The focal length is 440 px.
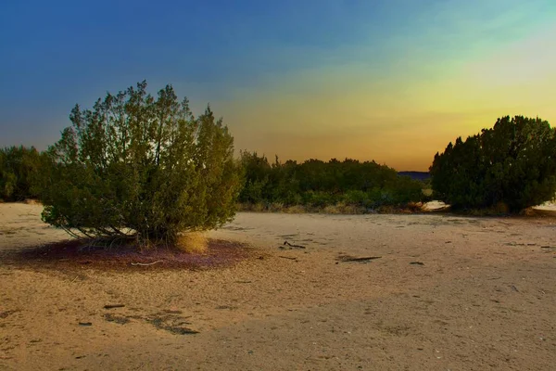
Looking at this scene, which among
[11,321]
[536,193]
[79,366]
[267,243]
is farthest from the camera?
[536,193]

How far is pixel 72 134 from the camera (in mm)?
8742

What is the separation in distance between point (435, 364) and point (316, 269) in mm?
4377

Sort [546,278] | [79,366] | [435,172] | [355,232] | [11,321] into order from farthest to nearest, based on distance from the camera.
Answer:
[435,172]
[355,232]
[546,278]
[11,321]
[79,366]

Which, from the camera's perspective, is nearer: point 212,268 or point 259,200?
point 212,268

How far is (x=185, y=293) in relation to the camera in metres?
6.36

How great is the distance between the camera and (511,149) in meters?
19.2

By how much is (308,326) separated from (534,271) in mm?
4897

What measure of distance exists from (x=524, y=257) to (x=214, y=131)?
6884mm

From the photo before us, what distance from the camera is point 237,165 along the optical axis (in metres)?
10.2

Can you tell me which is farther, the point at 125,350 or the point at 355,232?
the point at 355,232

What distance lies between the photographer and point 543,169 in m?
18.0

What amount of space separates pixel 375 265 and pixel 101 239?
5.52 meters

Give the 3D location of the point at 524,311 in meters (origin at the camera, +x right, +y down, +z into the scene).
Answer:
(3.01, 1.53, 5.37)

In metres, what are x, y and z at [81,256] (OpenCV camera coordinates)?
(-3.74, 1.35, 8.38)

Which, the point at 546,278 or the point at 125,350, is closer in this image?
the point at 125,350

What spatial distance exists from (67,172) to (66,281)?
264cm

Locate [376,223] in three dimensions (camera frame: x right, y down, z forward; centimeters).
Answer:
(346, 135, 1548)

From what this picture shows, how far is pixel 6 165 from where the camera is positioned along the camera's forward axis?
77.9ft

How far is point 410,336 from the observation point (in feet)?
14.9

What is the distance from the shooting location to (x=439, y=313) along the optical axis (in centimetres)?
529

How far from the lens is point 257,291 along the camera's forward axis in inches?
258

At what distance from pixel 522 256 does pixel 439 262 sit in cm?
189
